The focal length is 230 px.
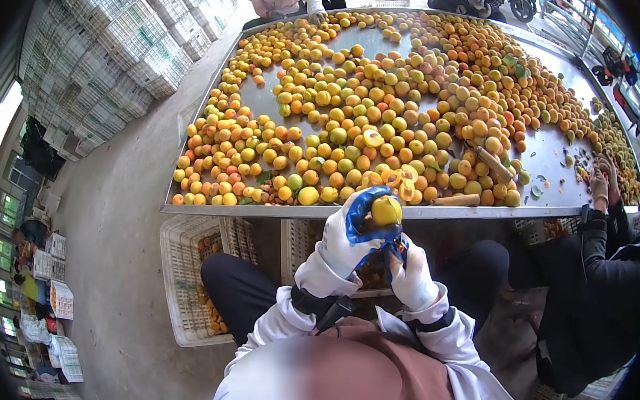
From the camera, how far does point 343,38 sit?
83.0 cm

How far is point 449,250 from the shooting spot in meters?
0.744

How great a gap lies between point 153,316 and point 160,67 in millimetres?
1981

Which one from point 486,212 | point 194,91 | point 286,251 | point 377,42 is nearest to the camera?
point 486,212

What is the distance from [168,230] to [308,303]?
32.26 inches

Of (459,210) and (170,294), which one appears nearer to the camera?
(459,210)

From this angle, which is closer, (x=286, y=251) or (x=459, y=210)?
(x=459, y=210)

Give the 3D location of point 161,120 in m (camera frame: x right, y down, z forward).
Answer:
(-1.372, -0.701, 1.566)

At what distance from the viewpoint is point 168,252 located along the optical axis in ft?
2.614

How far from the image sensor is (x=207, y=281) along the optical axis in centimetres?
45.9

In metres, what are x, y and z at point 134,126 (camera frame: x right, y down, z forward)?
(-1.980, -0.801, 1.773)

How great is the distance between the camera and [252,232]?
3.273 ft

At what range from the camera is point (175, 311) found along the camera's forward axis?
27.06 inches

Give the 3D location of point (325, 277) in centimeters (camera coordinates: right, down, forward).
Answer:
(0.8, 10.7, 30.5)

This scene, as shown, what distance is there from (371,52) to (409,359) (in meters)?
0.932

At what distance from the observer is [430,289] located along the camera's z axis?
1.032 feet

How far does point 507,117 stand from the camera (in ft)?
1.501

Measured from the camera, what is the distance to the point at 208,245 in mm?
1017

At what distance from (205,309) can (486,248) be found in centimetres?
105.6

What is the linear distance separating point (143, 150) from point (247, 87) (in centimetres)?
133.9

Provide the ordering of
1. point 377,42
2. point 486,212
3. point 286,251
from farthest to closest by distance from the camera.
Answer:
1. point 377,42
2. point 286,251
3. point 486,212

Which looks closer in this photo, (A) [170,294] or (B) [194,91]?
(A) [170,294]

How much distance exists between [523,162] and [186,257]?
4.384ft
